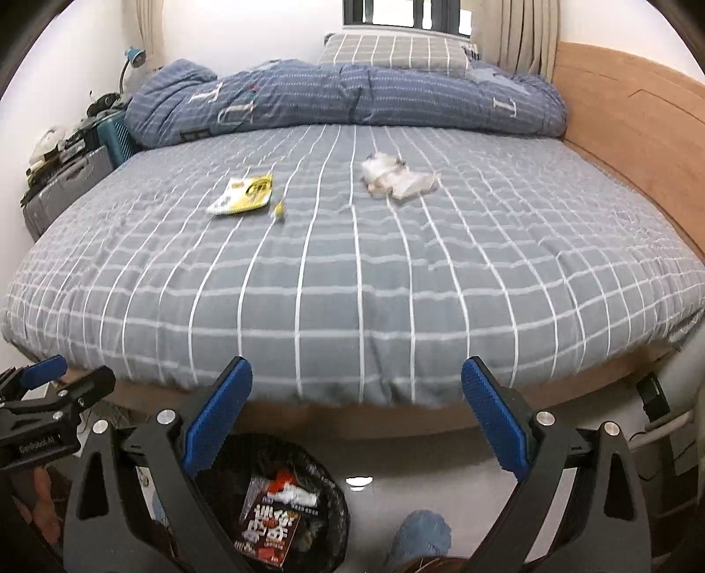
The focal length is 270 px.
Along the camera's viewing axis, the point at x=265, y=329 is 8 inches out.
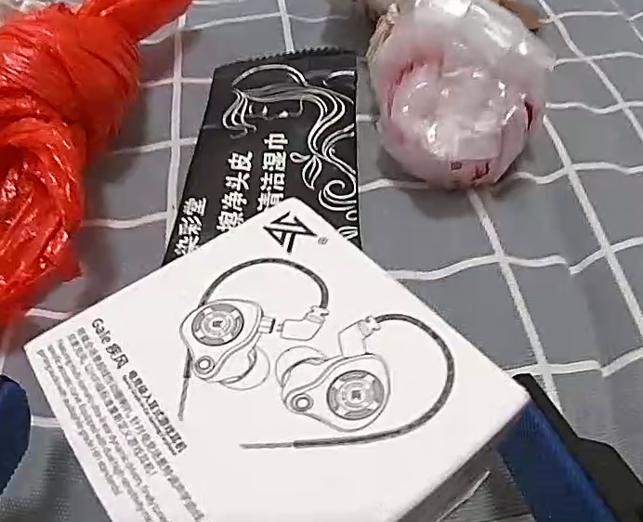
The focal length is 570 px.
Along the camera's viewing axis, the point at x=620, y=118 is 9 inches out.
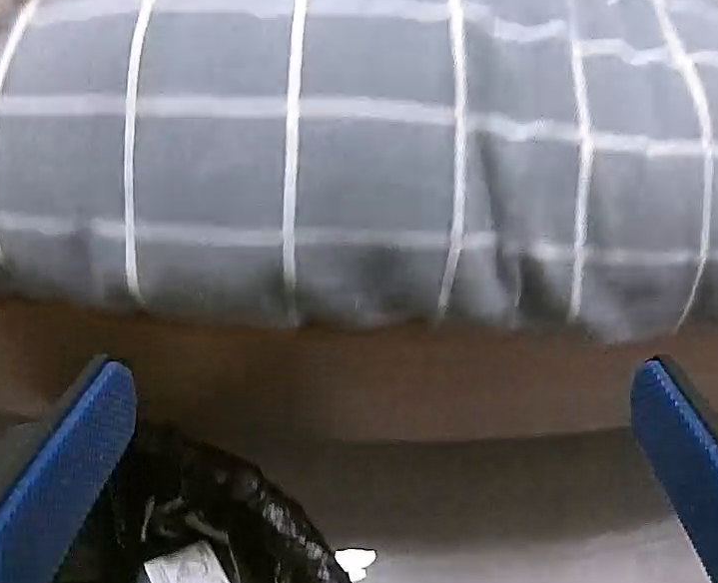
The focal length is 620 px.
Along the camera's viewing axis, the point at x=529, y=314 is 8 inches out.
